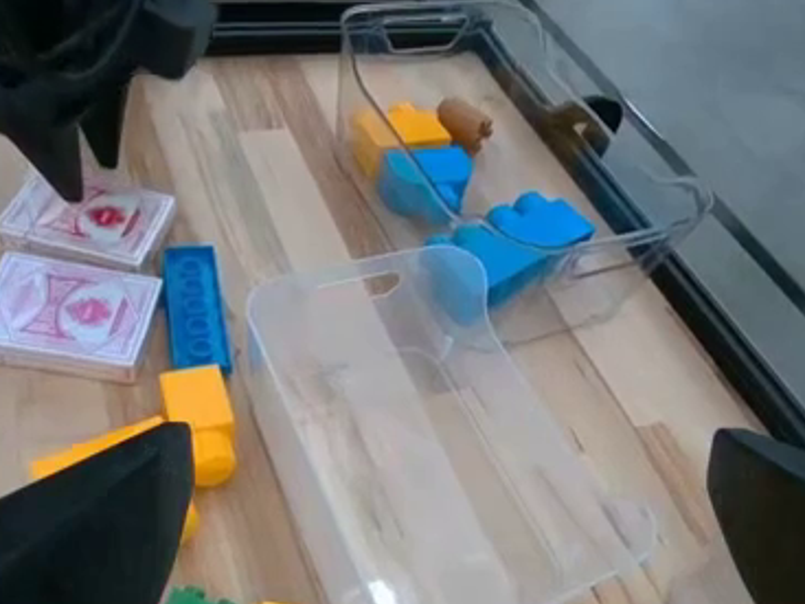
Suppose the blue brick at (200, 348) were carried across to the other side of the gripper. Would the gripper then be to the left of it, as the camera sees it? yes
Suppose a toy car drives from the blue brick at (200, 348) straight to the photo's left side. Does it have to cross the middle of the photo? no
